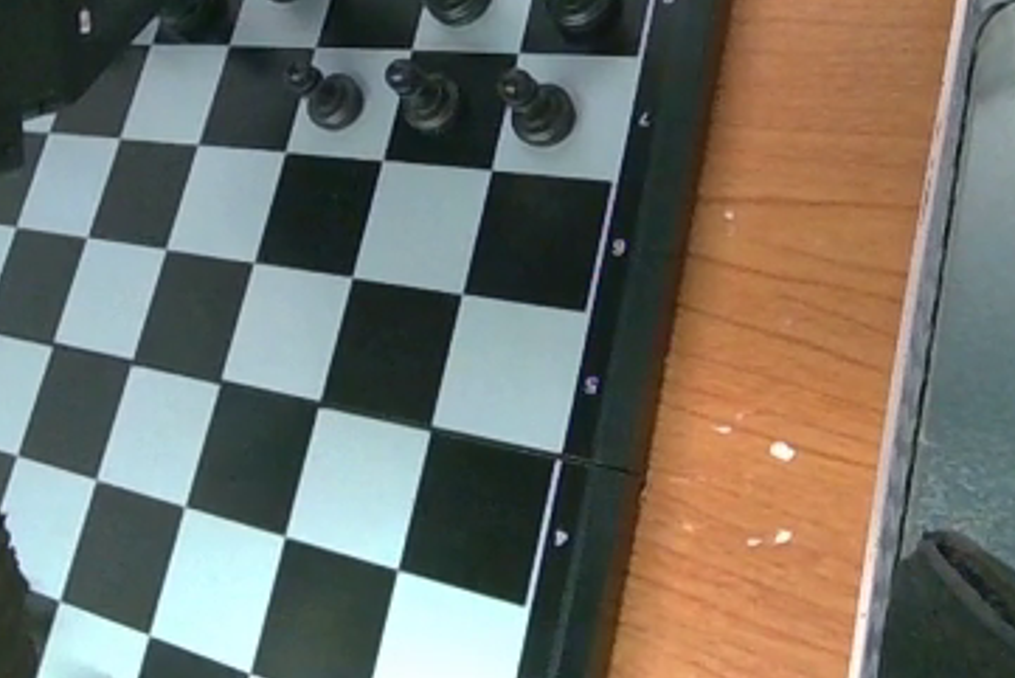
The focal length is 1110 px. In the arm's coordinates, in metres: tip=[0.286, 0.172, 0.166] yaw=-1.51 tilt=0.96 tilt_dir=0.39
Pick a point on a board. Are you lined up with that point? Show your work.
Board: pixel (310, 364)
Where the gripper would land if it went straight down: (797, 613)
Offset right in the image ≈ -0.109 m
Offset up in the image ≈ 0.061 m
Image right, in the arm's axes = (cos(yaw), sin(yaw)) = (cos(-1.51), sin(-1.51)) = (0.061, -0.998)
Image up, in the arm's axes = (-sin(yaw), cos(yaw)) = (0.998, 0.061)
Move = offset right · image right + offset up · image up = -0.109 · (0.061, -0.998) + 0.061 · (0.998, 0.061) = (0.054, 0.113) m
New position = tip + move = (0.286, 0.172) + (0.054, 0.113) = (0.340, 0.285) m
Length of the move = √(0.054² + 0.113²) = 0.125 m
Lined up (within 0.02 m)? 0.125 ≥ 0.02, so no
